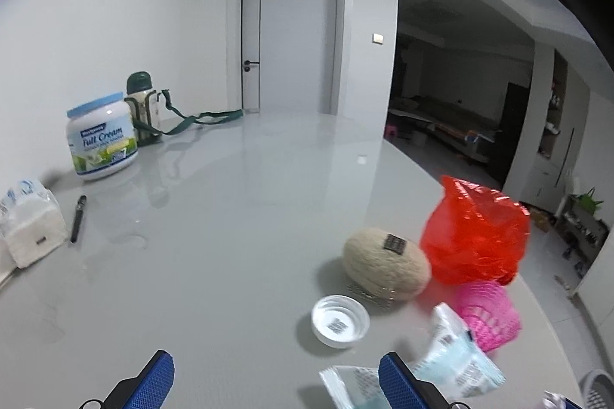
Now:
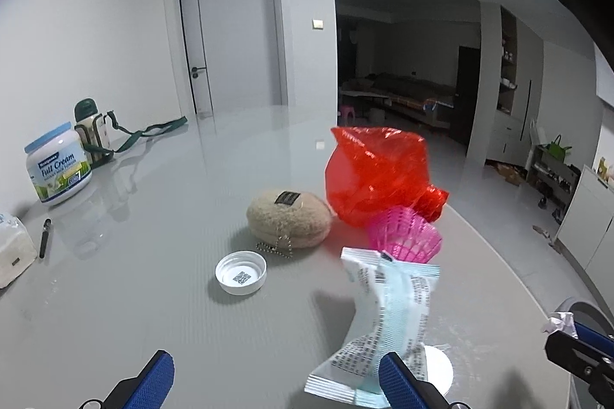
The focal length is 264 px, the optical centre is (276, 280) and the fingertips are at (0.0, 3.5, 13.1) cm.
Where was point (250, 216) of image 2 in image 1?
[350, 254]
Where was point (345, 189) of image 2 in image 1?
[446, 246]
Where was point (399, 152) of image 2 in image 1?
[504, 220]
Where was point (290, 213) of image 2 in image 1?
[399, 264]
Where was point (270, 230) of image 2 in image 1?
[373, 277]
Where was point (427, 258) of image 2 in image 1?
[502, 342]
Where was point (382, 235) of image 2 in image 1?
[472, 307]
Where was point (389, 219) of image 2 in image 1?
[482, 292]
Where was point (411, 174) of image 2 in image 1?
[511, 246]
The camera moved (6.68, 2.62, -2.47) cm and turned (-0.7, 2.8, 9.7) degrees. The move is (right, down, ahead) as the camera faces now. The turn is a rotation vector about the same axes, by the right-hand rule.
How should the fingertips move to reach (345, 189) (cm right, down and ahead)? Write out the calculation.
Match in image 1: (446, 246)
Lens distortion: too large to triangulate
Depth ≈ 21.8 cm
Right of the camera ≈ 6.0 cm
Down from the camera ≈ -8.0 cm
Offset = (right, down, depth) - fingertips = (6.0, -8.0, 21.8) - (0.0, 3.5, 13.1) = (6.0, -11.5, 8.7) cm
Would closing now pinch that exact spot? no
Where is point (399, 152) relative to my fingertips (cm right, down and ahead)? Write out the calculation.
Match in image 1: (504, 220)
Lens distortion: too large to triangulate
Depth ≈ 18.7 cm
Right of the camera ≈ 10.3 cm
Down from the camera ≈ -10.9 cm
Offset = (right, down, depth) - fingertips = (10.3, -10.9, 18.7) - (0.0, 3.5, 13.1) = (10.3, -14.4, 5.6) cm
Would closing now pinch that exact spot? no
